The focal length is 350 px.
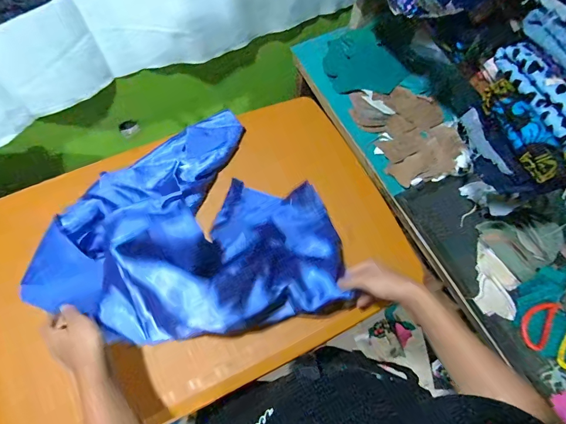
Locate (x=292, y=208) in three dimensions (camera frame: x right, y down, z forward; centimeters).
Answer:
(1.7, -0.5, 62.1)

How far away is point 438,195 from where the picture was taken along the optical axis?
80.9 centimetres

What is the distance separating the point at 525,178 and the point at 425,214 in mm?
251

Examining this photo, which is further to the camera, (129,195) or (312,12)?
(312,12)

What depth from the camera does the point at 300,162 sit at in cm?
81.2

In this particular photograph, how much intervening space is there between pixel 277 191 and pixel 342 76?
0.364 meters

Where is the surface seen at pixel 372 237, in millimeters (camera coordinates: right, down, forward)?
(199, 57, 784)

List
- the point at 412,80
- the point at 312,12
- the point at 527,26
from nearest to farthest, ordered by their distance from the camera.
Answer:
the point at 527,26, the point at 412,80, the point at 312,12

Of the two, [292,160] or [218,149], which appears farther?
[292,160]

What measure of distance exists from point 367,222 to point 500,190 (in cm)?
26.9

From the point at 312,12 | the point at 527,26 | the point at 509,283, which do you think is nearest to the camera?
the point at 527,26

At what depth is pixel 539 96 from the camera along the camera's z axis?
49.9 centimetres

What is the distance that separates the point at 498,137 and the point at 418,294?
0.952 ft

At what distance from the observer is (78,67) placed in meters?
0.791

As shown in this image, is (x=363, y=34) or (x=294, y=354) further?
(x=363, y=34)

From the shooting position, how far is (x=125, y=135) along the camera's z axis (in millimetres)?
1020

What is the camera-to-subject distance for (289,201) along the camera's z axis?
0.627 m

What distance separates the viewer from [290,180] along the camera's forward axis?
2.728 feet

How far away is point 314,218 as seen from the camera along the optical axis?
618 mm

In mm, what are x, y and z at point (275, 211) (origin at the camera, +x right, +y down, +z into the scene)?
(-13, 0, 613)

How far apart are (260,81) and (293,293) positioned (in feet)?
2.942

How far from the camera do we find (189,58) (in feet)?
3.039

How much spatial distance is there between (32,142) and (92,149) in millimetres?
148
